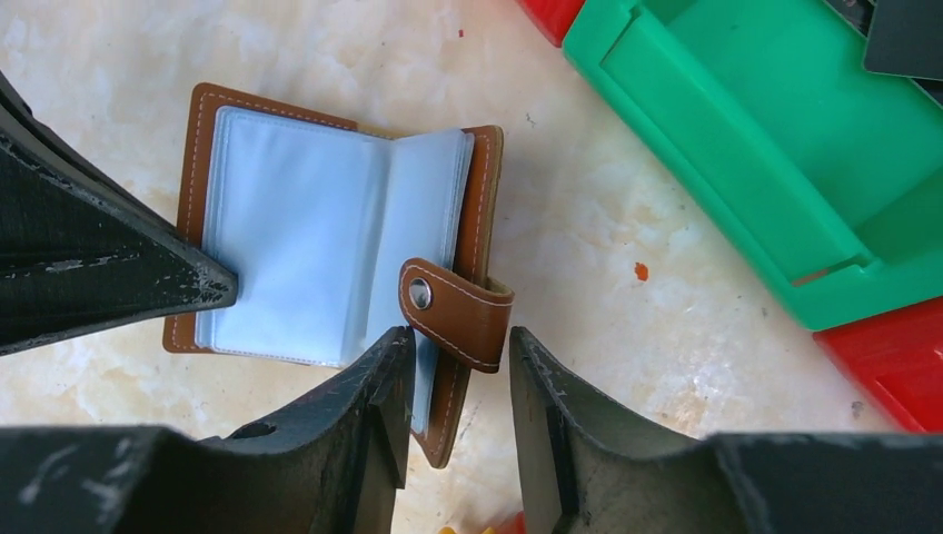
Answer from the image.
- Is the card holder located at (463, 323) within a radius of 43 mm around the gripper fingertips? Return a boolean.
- True
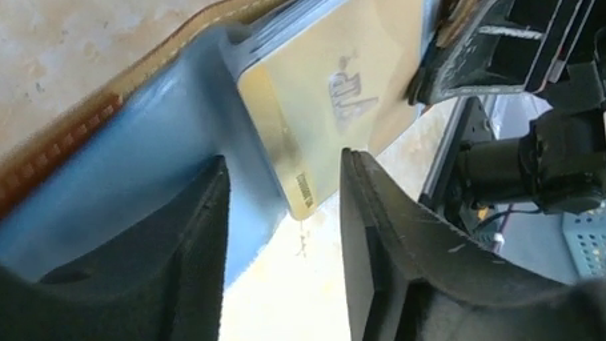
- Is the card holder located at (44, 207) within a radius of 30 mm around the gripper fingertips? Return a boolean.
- False
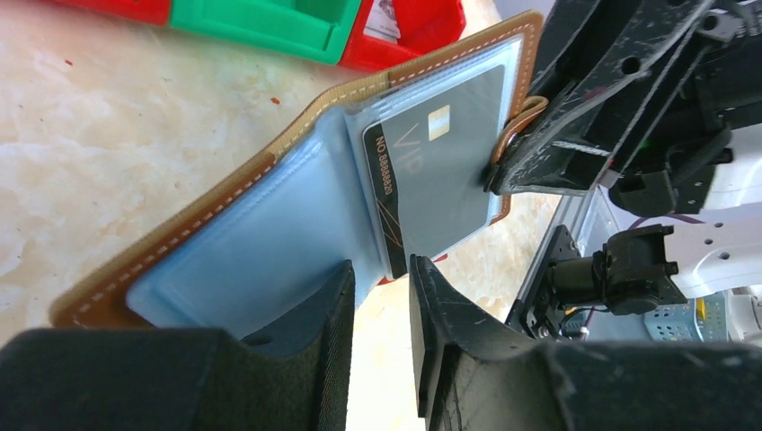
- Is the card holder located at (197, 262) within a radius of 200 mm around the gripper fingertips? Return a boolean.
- True
